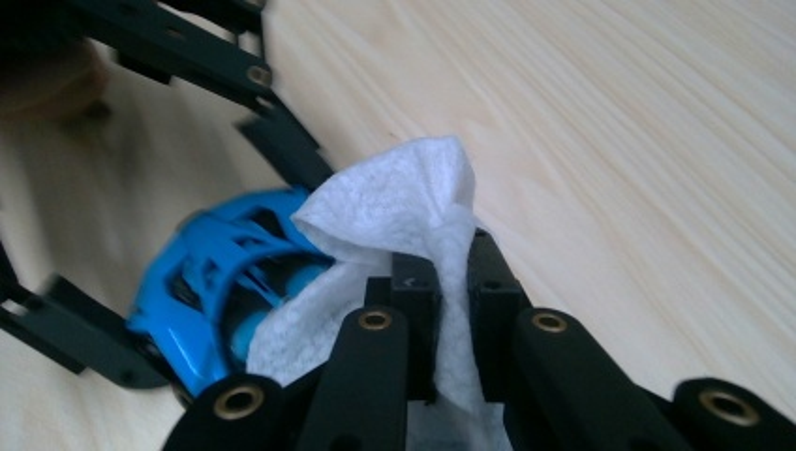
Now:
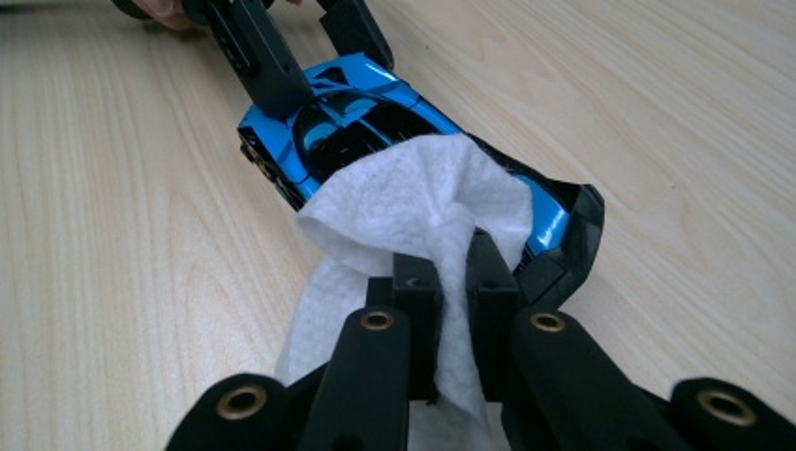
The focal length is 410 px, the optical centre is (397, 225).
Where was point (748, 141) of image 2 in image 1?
out of view
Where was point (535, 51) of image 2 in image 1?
[532, 142]
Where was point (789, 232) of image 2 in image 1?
out of view
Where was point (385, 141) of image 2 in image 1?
hidden
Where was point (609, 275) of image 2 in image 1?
out of view
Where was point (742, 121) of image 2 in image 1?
[788, 260]
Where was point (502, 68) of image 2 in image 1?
[490, 173]
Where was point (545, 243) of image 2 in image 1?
out of view
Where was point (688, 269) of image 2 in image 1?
out of view
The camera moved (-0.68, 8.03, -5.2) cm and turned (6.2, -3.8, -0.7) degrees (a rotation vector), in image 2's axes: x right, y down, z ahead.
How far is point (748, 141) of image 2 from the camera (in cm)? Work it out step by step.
Same point in image 1: out of view, so can't triangulate
Depth ≈ 18.4 cm
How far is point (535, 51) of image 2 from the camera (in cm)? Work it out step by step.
Same point in image 1: (532, 142)
Lens distortion: small
Without the rotation = (532, 142) rotated by (-6.2, 3.8, 0.7) degrees = (561, 188)
Parallax in y = 188 − 51 = 137 px
Pixels from centre = 188 − 225 = -37 px
Depth = (focal length × move down − pixels from centre × move ahead) ÷ parallax = (410 × 8.03 − (-37) × (-5.2)) ÷ 137 = (3292.3 − 192.4) ÷ 137 = 3099.9 ÷ 137 = 22.6 cm
